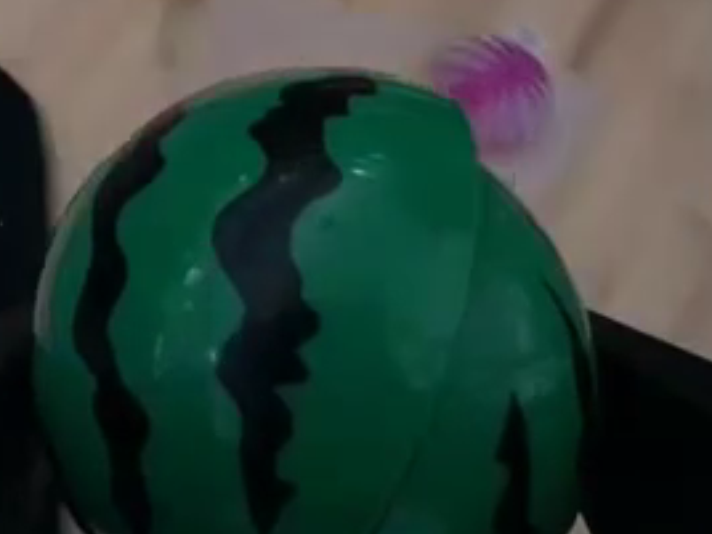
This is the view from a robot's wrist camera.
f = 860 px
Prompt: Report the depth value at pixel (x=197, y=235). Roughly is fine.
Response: 8 cm

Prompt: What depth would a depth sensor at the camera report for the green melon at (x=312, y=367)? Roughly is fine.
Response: 8 cm

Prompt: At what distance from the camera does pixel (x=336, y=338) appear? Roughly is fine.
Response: 8 cm

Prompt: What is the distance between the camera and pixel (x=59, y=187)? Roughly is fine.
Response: 36 cm

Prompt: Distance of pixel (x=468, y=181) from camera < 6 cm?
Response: no

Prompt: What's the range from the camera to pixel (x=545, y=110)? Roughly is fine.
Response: 48 cm

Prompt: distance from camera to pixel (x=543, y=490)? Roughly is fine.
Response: 9 cm

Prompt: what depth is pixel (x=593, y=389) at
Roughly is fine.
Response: 9 cm

